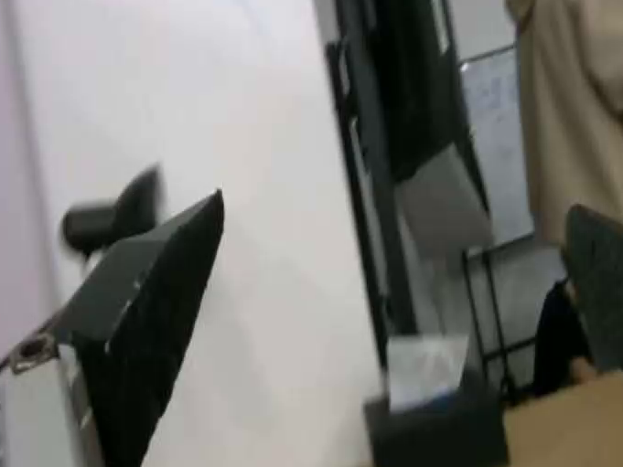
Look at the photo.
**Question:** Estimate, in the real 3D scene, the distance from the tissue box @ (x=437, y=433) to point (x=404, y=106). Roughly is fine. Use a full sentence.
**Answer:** A string stretched from the tissue box @ (x=437, y=433) to point (x=404, y=106) would measure 503 mm.

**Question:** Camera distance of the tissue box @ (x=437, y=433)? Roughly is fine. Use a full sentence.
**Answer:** Looking through the camera, the tissue box @ (x=437, y=433) is about 616 mm away.

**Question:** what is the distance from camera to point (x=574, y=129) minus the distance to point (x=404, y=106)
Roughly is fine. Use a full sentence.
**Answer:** Taking point (x=404, y=106) as the reference, point (x=574, y=129) is farther away by 286 mm.

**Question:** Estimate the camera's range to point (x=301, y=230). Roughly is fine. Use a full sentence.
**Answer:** Measured from the camera, point (x=301, y=230) is 826 mm away.

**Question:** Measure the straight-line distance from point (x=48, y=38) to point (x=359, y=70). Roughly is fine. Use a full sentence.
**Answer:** The estimated distance from point (x=359, y=70) to point (x=48, y=38) is 590 mm.

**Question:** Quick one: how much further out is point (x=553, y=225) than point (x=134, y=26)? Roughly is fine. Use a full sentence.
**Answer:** Compared with point (x=134, y=26), point (x=553, y=225) is farther from the lens by 450 mm.

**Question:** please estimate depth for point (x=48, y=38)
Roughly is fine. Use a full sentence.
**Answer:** The distance from the camera to point (x=48, y=38) comes out to 849 mm.

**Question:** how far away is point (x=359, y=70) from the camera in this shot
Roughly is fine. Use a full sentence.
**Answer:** The picture puts point (x=359, y=70) at a depth of 944 mm.

